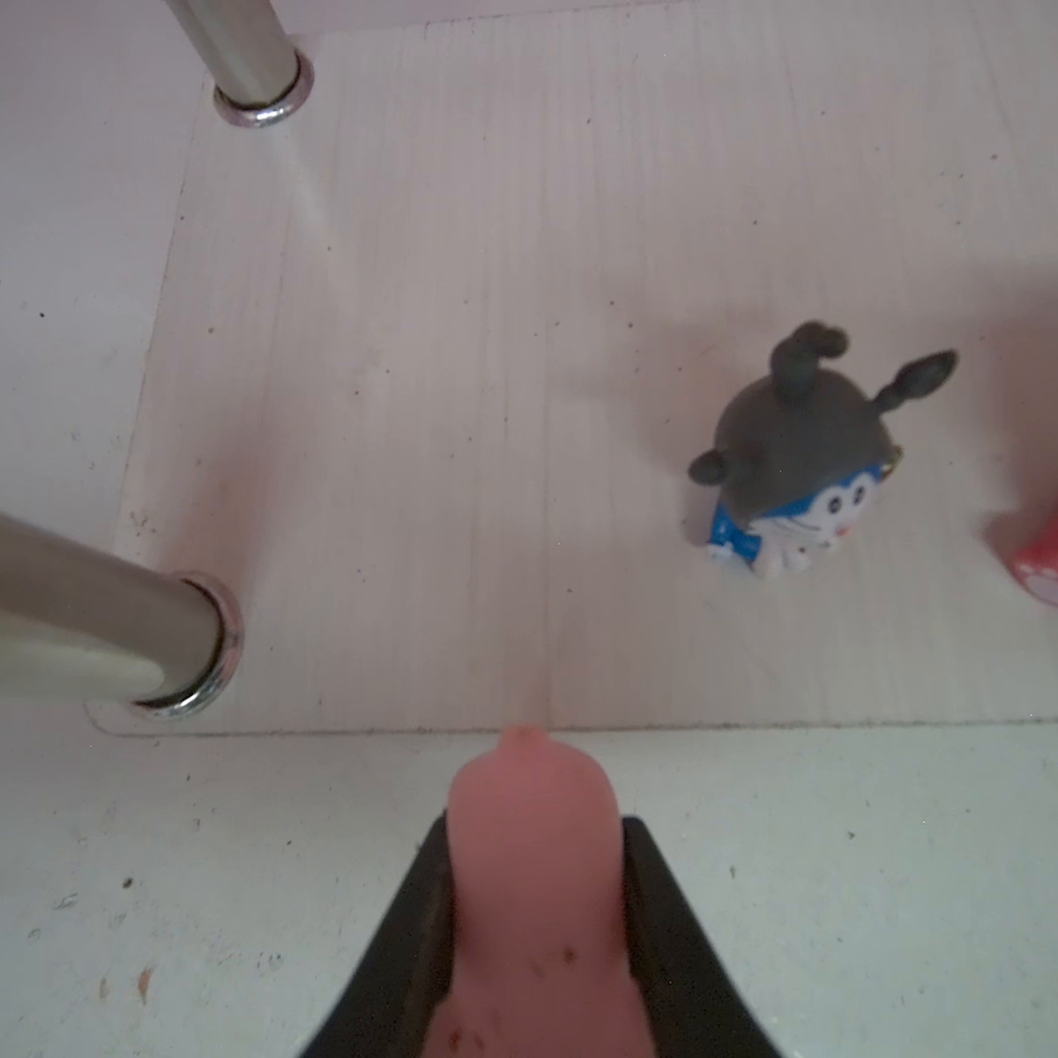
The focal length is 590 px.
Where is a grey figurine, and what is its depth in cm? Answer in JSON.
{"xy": [800, 460], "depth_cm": 9.6}
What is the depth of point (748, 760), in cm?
18.1
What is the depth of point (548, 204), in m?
0.163
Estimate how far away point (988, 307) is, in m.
0.146
